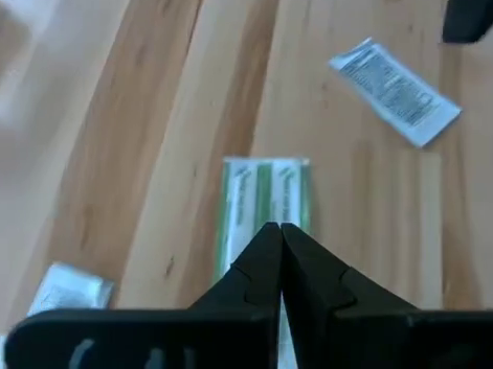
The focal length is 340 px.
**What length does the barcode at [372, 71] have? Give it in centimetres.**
5 centimetres

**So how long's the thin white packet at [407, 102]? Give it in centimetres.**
6 centimetres

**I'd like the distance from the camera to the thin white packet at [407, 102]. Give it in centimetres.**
17 centimetres

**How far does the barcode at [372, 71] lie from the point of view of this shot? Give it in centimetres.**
17 centimetres

